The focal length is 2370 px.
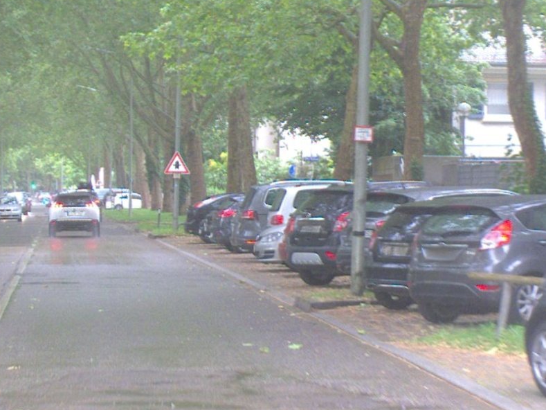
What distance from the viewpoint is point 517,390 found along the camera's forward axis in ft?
61.0

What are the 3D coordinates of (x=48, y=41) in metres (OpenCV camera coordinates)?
(-7.22, -5.24, 76.28)

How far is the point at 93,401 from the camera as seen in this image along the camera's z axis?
17.7 m

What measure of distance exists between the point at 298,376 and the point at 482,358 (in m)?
2.36

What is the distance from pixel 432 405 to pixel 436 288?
934 centimetres

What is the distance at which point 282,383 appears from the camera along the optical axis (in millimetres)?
19442

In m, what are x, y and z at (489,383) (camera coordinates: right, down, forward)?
(1.76, 1.44, 19.28)

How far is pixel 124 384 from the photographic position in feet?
62.7

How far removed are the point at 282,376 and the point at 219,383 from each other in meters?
0.95

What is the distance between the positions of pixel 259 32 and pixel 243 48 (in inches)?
320

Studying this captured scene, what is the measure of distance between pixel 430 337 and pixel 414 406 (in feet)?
25.8

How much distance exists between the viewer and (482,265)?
84.9ft

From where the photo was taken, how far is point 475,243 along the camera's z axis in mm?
26061

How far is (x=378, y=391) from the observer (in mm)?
18720

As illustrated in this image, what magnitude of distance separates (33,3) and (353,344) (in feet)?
158

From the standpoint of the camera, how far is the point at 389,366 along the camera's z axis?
21.2 metres

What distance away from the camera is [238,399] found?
57.5ft

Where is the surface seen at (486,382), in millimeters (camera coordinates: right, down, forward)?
(1749, 1447, 19461)
